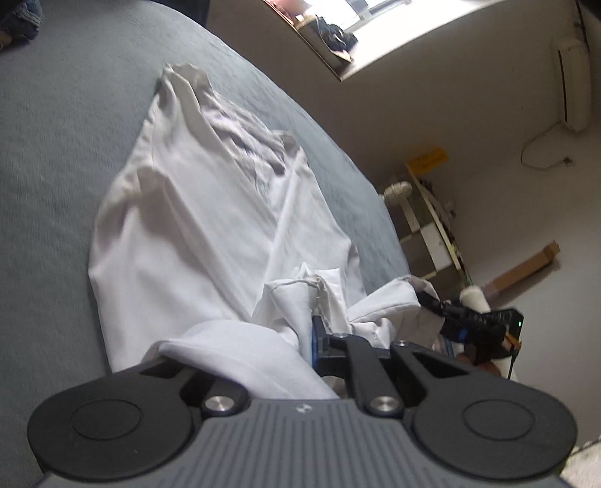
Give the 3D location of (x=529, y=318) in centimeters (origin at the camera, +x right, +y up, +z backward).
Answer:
(137.4, -37.2, -124.5)

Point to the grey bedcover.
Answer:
(56, 169)

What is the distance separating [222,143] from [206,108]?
3.19 inches

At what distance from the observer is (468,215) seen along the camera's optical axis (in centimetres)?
174.6

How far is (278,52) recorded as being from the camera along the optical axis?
1.166 meters

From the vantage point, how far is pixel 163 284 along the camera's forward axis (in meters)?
0.179

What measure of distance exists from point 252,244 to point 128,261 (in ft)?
0.462

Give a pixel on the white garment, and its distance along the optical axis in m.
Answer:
[195, 210], 0.235 m

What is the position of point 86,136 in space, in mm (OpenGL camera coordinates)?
(-179, 99, -166)

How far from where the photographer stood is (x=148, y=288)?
0.167 m

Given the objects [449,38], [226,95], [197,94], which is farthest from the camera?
[449,38]

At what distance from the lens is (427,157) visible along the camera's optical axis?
65.94 inches

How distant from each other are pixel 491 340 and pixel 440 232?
1.211 m

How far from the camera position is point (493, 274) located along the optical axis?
1.487 meters

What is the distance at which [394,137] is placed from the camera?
5.255 ft

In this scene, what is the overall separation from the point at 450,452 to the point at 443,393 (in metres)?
0.020

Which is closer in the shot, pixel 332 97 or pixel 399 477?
pixel 399 477

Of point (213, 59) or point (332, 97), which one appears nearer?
point (213, 59)

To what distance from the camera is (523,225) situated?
1444mm
